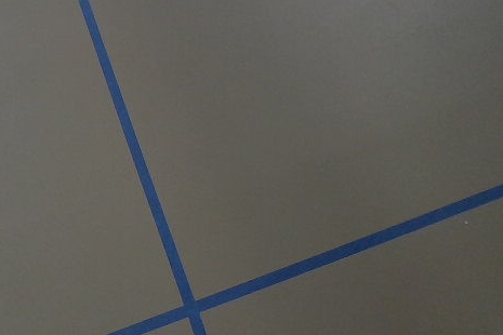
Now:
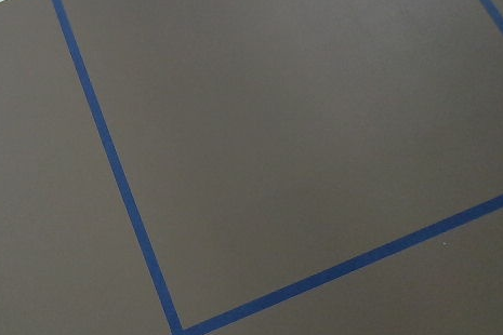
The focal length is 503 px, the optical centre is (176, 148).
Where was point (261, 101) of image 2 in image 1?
[281, 72]
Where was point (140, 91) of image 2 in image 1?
[156, 59]
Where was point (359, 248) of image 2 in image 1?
[378, 223]
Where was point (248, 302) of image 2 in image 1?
[262, 275]
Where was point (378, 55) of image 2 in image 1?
[402, 29]
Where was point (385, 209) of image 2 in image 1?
[406, 185]
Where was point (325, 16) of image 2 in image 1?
out of view
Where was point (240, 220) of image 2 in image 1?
[256, 193]
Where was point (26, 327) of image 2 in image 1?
[35, 294]
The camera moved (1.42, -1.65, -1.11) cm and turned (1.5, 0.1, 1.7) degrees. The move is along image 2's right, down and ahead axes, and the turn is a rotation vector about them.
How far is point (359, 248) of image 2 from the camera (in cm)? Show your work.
In image 1: (378, 223)
Lens distortion: small
Without the rotation = (378, 223) rotated by (-1.5, -0.1, -1.7) degrees = (380, 230)
Disparity in x = 380 - 359 = 21 px
Pixels from centre = 380 - 176 = 204 px
Depth = (focal length * move right - pixels from centre * move ahead) / disparity = (503 * 1.42 - 204 * (-1.11)) / 21 = (714.26 - (-226.44)) / 21 = 940.7 / 21 = 44.8 cm
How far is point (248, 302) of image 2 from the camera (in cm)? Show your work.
In image 1: (262, 275)
Lens distortion: small
Without the rotation = (262, 275) rotated by (-1.5, -0.1, -1.7) degrees = (266, 286)
Disparity in x = 266 - 248 = 18 px
Pixels from centre = 266 - 176 = 90 px
Depth = (focal length * move right - pixels from centre * move ahead) / disparity = (503 * 1.42 - 90 * (-1.11)) / 18 = (714.26 - (-99.9)) / 18 = 814.16 / 18 = 45.2 cm
